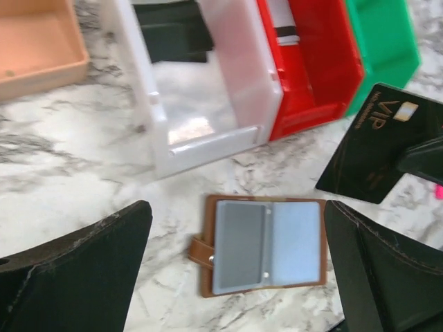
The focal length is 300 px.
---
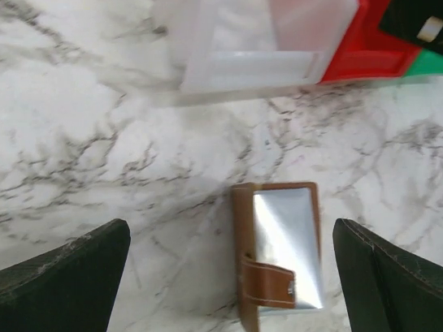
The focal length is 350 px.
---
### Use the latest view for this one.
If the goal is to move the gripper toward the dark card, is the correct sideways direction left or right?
right

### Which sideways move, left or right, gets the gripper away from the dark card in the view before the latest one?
left

